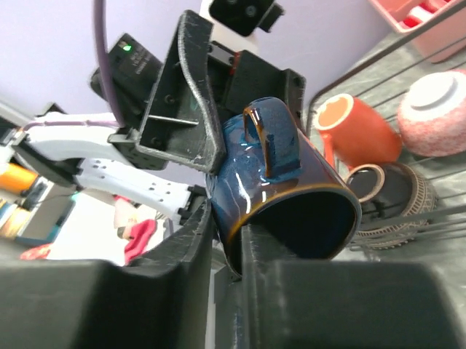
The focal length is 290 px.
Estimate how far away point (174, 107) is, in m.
0.19
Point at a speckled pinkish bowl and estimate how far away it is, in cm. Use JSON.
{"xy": [438, 99], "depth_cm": 31.5}
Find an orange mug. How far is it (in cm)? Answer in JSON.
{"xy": [354, 127], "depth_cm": 35.5}
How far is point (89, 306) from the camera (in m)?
0.03
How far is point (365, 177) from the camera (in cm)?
33.2
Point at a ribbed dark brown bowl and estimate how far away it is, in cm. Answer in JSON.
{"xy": [397, 190], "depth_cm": 30.5}
